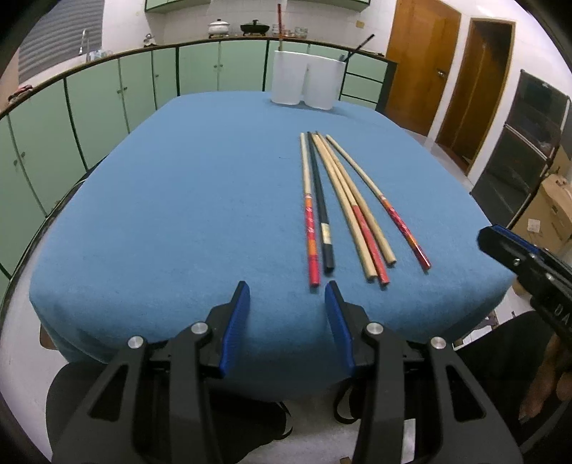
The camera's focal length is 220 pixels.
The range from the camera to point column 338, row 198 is 20 cm.
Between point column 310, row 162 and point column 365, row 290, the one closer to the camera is point column 365, row 290.
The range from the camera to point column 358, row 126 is 38 cm.
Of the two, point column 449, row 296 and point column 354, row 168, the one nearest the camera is point column 449, row 296.
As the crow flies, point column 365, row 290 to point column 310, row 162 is 16 cm.
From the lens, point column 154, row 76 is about 132 cm away.
